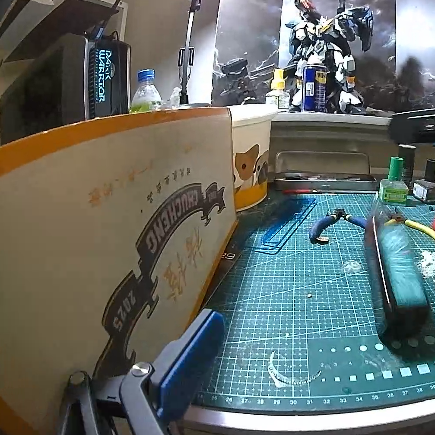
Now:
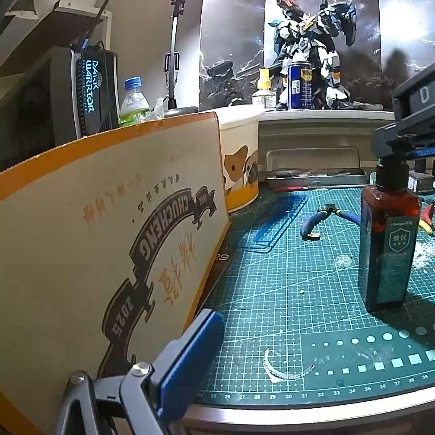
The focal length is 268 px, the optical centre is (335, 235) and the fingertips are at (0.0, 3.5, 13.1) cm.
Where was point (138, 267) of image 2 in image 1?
[143, 260]
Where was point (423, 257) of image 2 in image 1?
[432, 266]
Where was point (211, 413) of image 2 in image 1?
[212, 416]
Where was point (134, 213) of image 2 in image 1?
[143, 203]
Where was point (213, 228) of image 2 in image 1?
[220, 225]
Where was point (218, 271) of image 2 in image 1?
[223, 269]
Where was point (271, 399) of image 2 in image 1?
[274, 404]
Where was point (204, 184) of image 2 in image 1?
[215, 180]
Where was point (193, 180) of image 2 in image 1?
[203, 175]
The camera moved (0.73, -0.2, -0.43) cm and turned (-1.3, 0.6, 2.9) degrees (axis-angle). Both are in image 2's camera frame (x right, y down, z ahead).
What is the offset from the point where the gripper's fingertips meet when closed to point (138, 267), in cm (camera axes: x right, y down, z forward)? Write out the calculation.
Match in image 1: (143, 260)
Lens distortion: too large to triangulate
Depth by eye: about 11.8 cm
Right of the camera: about -10.9 cm
Down from the camera: about 1.8 cm
Offset = (right, down, depth) - fingertips = (-10.9, 1.8, 11.8) - (0.0, 3.5, 13.1) = (-10.9, -1.7, -1.3) cm
Is that point where the fingertips would close? no
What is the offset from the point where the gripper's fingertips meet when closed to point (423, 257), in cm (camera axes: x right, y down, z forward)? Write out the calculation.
Match in image 1: (432, 266)
Lens distortion: small
Without the rotation = (432, 266) rotated by (1.3, -0.6, -2.9) degrees = (430, 255)
Parallax in x = 430 - 423 = 7 px, too small to triangulate
Depth by eye: about 28.2 cm
Right of the camera: about 9.6 cm
Down from the camera: about 2.4 cm
Offset = (right, down, depth) - fingertips = (9.6, 2.4, 28.2) - (0.0, 3.5, 13.1) = (9.6, -1.1, 15.1) cm
Is that point where the fingertips would close? no
